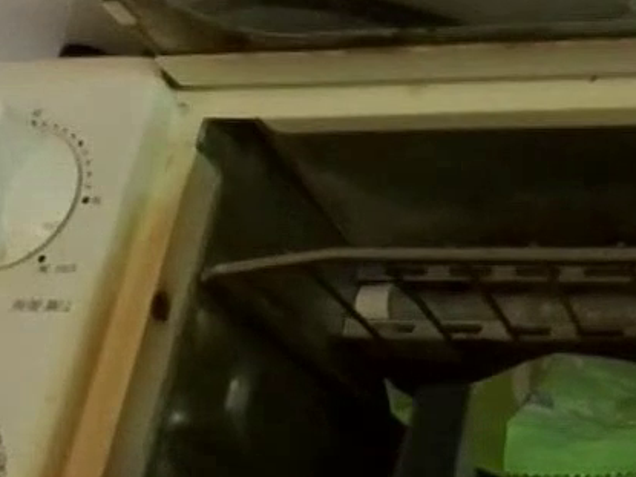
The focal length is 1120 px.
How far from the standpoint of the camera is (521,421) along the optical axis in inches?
11.55

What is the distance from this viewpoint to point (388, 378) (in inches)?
14.93

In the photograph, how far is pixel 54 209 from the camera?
0.944 feet

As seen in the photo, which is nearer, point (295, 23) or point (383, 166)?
point (295, 23)

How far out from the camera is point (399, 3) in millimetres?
295

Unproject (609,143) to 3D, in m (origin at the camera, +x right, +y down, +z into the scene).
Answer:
(0.076, -0.026, 0.291)

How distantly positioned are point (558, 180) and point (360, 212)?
67 mm

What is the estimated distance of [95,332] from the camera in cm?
27.2

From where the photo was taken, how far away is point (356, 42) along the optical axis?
274mm

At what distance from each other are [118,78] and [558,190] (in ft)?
0.40

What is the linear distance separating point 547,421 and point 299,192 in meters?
0.10

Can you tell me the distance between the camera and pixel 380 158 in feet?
1.07

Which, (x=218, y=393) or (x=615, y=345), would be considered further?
(x=615, y=345)

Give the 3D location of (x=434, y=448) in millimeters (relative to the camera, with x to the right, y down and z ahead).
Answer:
(14, 25, 135)

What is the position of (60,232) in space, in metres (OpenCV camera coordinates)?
(-0.059, -0.001, 0.285)

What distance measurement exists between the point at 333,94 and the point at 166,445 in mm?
95

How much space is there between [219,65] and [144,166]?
0.102 ft

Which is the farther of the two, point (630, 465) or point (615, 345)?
point (615, 345)

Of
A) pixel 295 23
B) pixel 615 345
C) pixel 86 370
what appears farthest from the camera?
pixel 615 345

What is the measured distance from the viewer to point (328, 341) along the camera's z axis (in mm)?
350

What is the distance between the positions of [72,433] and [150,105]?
0.08 m

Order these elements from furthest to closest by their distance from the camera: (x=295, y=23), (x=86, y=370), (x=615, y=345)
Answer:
(x=615, y=345)
(x=295, y=23)
(x=86, y=370)

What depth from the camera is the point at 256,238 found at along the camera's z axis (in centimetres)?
31.5
